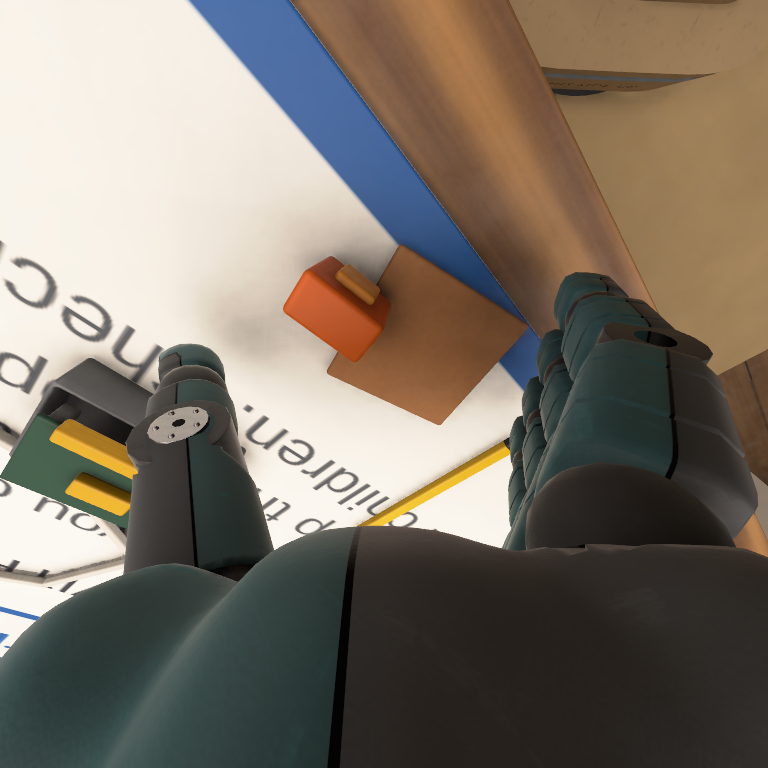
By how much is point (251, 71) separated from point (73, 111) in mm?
82

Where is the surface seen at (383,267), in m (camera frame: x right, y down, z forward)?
(0.000, -0.066, 0.183)

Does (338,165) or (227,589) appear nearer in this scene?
(227,589)

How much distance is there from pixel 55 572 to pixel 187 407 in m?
0.44

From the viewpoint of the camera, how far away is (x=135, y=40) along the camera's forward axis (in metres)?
0.13

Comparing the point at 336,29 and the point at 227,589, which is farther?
the point at 336,29

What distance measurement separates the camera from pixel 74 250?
0.17 m

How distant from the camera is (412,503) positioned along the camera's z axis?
0.29 metres

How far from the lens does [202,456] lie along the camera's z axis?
3.89 inches

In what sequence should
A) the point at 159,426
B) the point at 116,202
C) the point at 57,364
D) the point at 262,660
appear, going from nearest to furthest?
the point at 262,660 → the point at 159,426 → the point at 116,202 → the point at 57,364

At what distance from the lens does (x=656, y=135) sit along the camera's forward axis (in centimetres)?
79.3

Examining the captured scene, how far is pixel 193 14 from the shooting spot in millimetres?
127

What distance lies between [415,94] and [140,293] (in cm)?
18.0

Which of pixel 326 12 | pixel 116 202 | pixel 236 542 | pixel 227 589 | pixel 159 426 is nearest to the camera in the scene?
pixel 227 589

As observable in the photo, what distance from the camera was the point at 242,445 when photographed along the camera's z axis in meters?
0.26

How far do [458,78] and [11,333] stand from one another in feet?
0.95

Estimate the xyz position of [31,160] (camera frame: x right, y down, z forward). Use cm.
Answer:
(-16.6, -10.5, 15.3)

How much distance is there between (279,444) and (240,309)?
113 mm

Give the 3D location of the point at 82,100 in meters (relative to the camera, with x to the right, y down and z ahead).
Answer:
(-0.131, -0.123, 0.141)

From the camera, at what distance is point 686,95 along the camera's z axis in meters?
0.75

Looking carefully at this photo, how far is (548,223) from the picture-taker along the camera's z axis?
177 mm

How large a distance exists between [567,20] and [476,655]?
0.88m

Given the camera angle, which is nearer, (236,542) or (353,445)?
(236,542)
